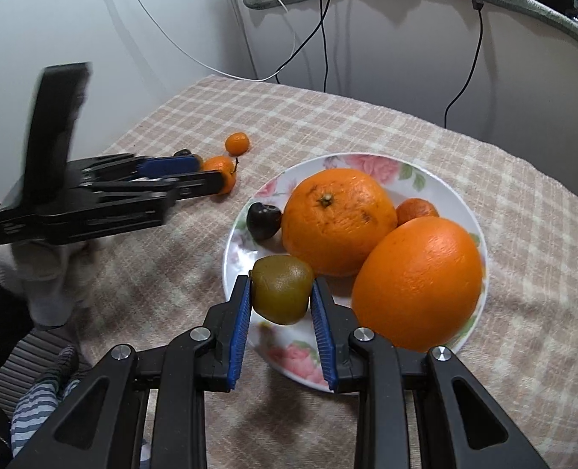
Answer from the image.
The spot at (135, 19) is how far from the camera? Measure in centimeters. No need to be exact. The camera is 29 centimeters from the spot at (135, 19).
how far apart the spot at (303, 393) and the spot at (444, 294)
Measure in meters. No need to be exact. Close to 0.10 meters.
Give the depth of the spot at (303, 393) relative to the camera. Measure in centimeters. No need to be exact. Roughly 14 centimeters from the viewpoint.
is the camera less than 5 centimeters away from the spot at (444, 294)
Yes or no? no
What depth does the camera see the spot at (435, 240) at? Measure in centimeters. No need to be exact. Estimated at 11 centimeters.
